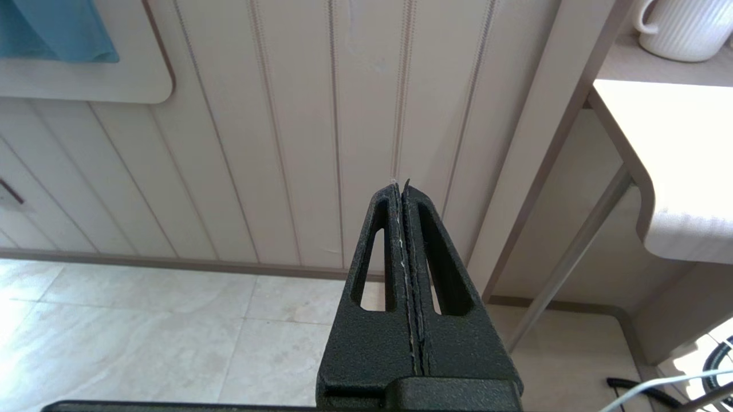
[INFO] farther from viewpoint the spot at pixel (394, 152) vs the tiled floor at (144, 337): the tiled floor at (144, 337)
